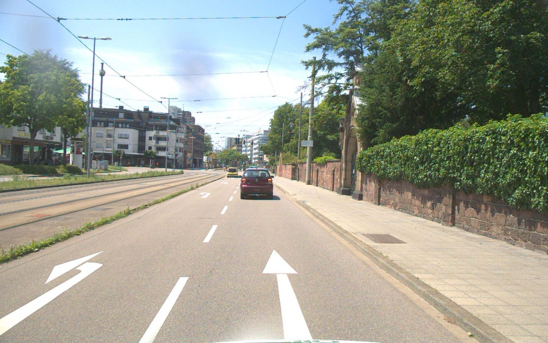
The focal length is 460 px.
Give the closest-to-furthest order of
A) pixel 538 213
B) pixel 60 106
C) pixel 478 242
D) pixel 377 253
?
pixel 377 253 → pixel 538 213 → pixel 478 242 → pixel 60 106

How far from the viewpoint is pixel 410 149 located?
561 inches

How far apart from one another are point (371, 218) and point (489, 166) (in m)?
4.17

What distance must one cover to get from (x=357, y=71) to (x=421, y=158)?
438 inches

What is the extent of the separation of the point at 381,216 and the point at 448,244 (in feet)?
15.8

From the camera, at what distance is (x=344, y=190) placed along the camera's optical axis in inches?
1009

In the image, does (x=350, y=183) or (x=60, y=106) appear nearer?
(x=350, y=183)

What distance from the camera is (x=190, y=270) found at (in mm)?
6703

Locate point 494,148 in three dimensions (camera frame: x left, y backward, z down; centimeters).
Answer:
(-450, -960, -41)

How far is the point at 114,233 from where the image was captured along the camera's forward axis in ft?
34.6

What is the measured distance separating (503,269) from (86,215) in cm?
1108

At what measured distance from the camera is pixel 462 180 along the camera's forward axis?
1135 cm

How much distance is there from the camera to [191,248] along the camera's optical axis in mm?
8612

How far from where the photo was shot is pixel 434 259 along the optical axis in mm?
7375

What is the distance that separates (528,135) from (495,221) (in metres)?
2.30

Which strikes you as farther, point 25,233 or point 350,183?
point 350,183

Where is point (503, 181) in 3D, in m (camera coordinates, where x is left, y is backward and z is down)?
(-4.56, -9.34, 0.25)

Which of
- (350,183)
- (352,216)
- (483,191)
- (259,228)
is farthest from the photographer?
(350,183)

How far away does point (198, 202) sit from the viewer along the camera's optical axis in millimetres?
19516

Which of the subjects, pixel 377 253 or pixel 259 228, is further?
pixel 259 228

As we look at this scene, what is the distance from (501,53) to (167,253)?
38.8 feet

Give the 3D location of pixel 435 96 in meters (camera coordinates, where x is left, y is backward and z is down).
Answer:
(-6.32, -18.59, -2.78)

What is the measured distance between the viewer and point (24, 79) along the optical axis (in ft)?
150
